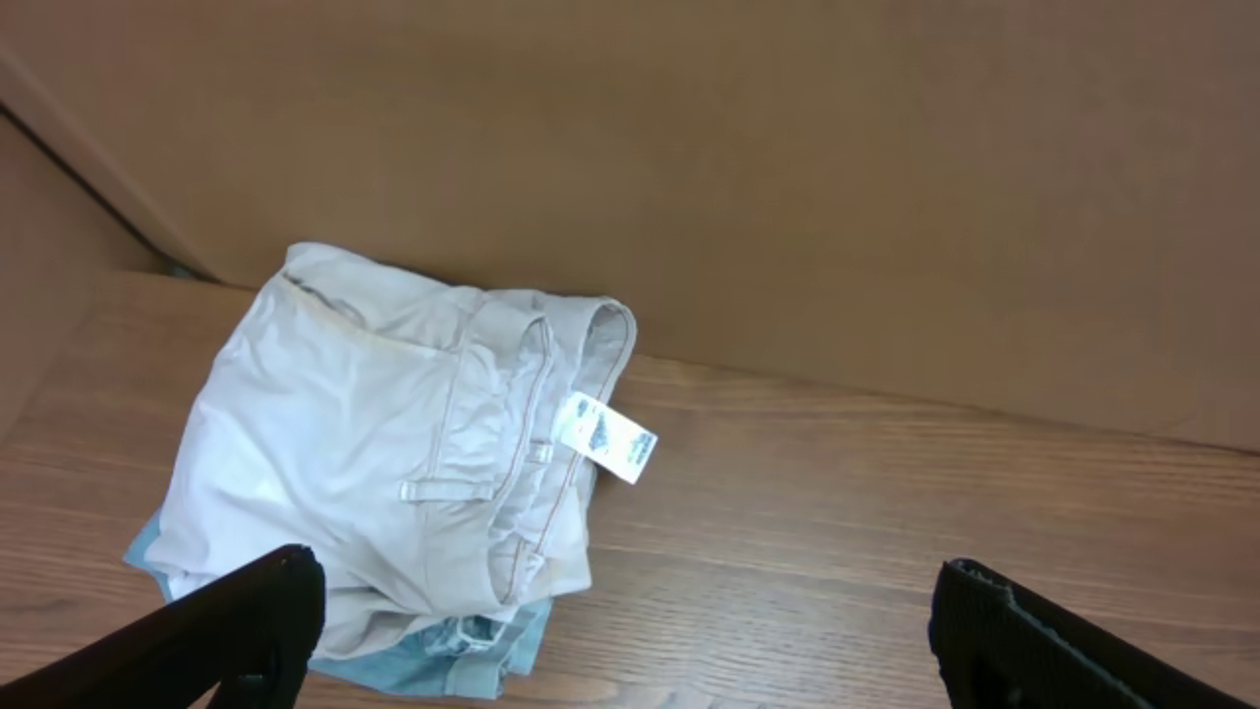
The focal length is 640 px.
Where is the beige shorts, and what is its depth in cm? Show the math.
Pixel: (375, 463)
Opposite edges: (183, 436), (587, 512)
Apparent size = sqrt((587 - 183)**2 + (512 - 436)**2) = 411 px
Real size ~ 26.0 cm
Depth = focal length * real size / apparent size = 640 * 26.0 / 411 = 40.5 cm
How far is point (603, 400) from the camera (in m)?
0.447
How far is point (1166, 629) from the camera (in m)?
0.489
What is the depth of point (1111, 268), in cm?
36.2
